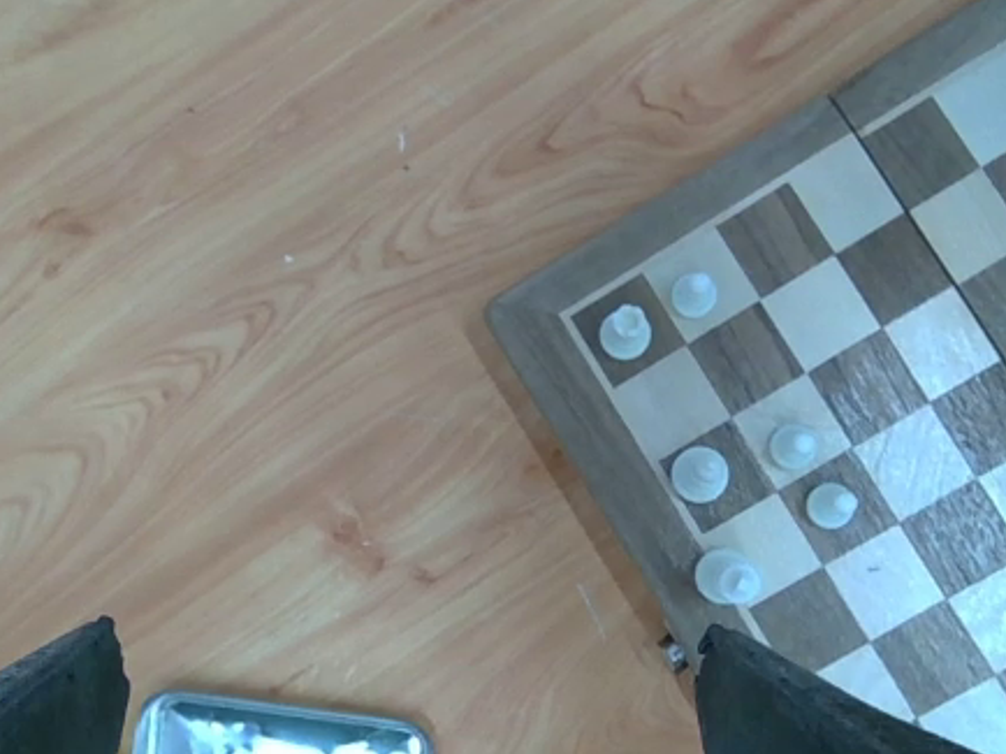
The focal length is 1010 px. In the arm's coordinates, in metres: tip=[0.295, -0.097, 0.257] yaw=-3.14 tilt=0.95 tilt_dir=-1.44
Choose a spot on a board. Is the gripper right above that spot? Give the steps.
Board: pixel (990, 249)
Going straight down, the gripper lands at: (520, 604)
Error right in the image ≈ 0.163 m
Error up in the image ≈ 0.126 m
Image right, in the arm's axes = (cos(yaw), sin(yaw)) = (cos(-3.14), sin(-3.14)) = (-1.000, -0.002)
Image up, in the arm's axes = (-sin(yaw), cos(yaw)) = (0.002, -1.000)
Move = error right · image right + error up · image up = 0.163 · (-1.000, -0.002) + 0.126 · (0.002, -1.000) = (-0.163, -0.126) m
Target = tip + move = (0.295, -0.097) + (-0.163, -0.126) = (0.132, -0.223) m
Length of the move = √((-0.163)² + (-0.126)²) = 0.206 m
Lined up (within 0.02 m)? 0.206 ≥ 0.02, so no
